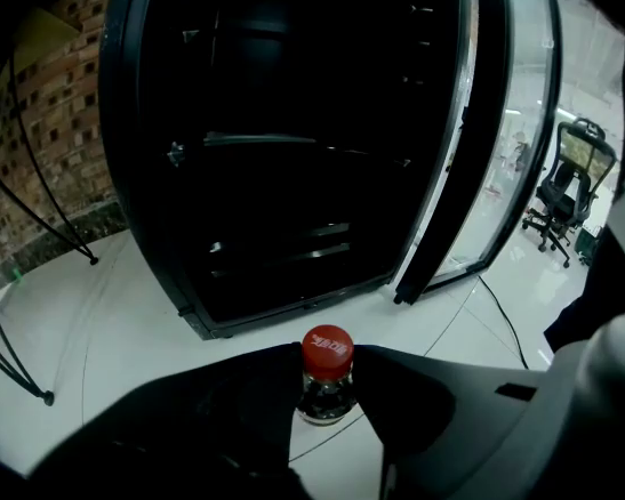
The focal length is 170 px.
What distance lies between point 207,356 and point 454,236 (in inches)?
17.30

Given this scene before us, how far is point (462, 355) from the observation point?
24.5 cm

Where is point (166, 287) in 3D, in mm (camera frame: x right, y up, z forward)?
(-159, -38, 154)

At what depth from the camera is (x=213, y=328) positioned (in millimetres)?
218

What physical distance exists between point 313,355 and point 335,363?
0.012 meters

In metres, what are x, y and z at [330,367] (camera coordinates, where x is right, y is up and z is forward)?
(0.009, -0.059, 0.076)

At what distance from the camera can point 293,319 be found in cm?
30.5

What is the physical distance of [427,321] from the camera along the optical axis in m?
0.304

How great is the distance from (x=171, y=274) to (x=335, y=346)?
0.570 feet

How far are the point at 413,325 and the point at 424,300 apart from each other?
77 mm

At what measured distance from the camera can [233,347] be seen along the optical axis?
0.845 feet

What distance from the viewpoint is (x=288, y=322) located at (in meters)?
0.300

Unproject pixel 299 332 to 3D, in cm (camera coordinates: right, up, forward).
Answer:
(-2.3, -14.7, 28.7)

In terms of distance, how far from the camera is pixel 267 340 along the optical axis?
0.273 metres

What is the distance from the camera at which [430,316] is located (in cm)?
31.1

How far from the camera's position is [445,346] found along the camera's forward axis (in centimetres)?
26.3
